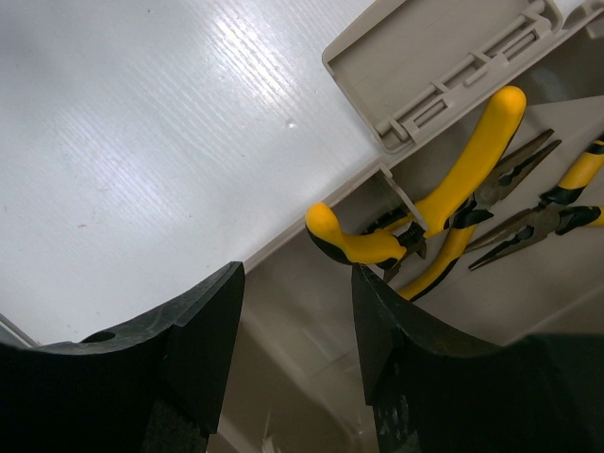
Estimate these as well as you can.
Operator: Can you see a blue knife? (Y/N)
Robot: N
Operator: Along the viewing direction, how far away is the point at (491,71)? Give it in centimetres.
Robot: Roughly 14.8 centimetres
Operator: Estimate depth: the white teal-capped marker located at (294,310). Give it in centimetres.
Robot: Not in the image
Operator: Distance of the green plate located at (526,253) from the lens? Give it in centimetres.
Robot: Not in frame
